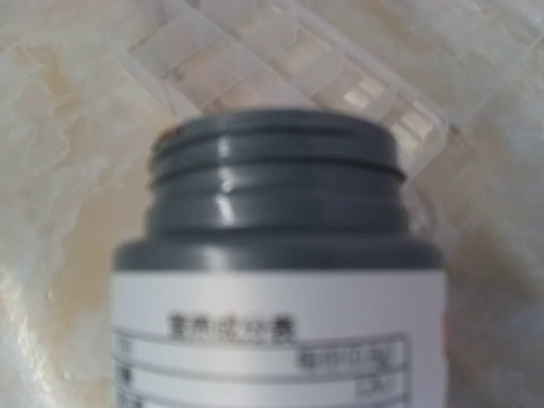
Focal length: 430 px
Prompt: Tell me how far into the scene pixel <461, 389> sits, measured from the camera.
Response: 12.3 centimeters or so.

Prompt: Distance of pixel <350, 84> relative to pixel <517, 37>?
Response: Around 8.7 centimeters, point to point.

Prompt: If I drew a straight line from pixel <481, 366> to pixel <512, 93>, how long would it be?
Response: About 11.1 centimeters, straight-line.

